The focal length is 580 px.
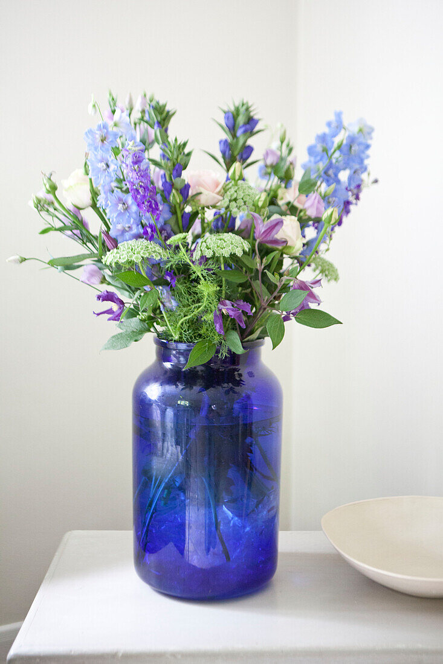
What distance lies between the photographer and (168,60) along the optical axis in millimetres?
1397

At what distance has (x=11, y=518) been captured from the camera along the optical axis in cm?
136

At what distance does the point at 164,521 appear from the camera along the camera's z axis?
2.53ft

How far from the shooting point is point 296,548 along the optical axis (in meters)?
1.00

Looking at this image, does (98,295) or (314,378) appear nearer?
(98,295)

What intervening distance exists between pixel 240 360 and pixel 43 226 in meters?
0.73

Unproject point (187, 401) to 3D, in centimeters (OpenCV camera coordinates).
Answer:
(-4, 9, 74)

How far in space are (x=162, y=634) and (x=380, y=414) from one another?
70cm

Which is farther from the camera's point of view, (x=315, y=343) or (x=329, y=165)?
(x=315, y=343)

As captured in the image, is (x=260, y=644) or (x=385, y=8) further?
(x=385, y=8)

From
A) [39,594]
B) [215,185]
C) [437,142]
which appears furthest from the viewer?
[437,142]

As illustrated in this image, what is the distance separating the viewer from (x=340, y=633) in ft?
2.41

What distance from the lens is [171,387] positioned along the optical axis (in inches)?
29.8

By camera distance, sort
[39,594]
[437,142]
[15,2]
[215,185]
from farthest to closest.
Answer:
[15,2]
[437,142]
[39,594]
[215,185]

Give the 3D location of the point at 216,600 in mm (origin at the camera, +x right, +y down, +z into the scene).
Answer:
(-7, 363, 785)

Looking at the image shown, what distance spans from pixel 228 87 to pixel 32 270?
0.66 m

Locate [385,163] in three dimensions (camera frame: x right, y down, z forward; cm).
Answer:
(34, -35, 120)

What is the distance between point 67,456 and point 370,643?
0.88 meters

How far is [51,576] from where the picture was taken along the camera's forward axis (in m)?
0.89

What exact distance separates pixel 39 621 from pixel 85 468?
66 centimetres

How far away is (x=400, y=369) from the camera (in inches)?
46.4

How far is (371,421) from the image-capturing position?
127 cm

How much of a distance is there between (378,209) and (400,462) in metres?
0.53
